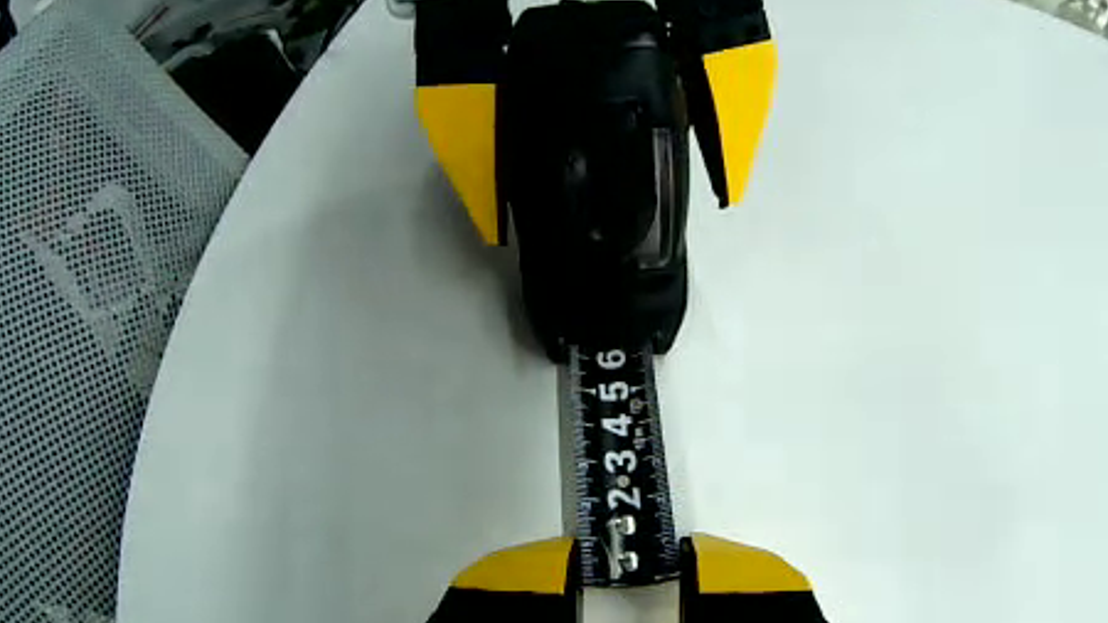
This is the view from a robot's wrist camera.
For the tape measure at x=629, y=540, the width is 2.4 cm.
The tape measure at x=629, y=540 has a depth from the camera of 11.5 cm.
